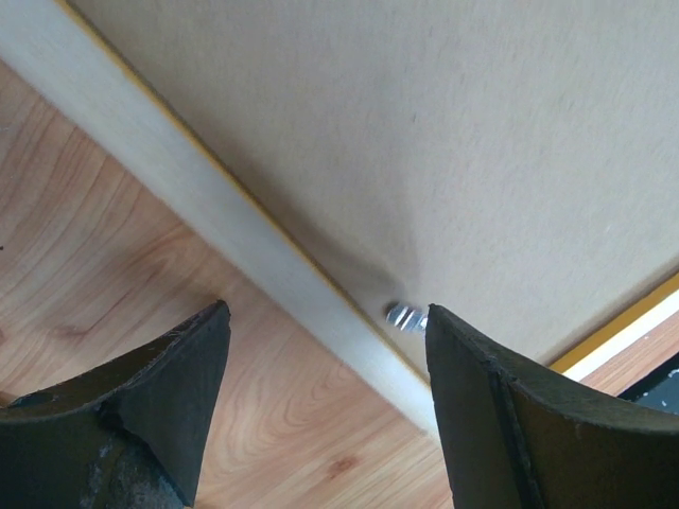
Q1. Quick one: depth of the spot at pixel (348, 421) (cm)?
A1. 20.4 cm

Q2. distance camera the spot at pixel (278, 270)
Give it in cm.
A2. 14.8 cm

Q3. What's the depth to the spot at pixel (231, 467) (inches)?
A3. 7.6 in

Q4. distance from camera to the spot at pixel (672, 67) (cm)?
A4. 16.0 cm

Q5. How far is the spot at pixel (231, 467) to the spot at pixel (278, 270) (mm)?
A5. 101 mm

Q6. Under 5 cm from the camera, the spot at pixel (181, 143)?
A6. No

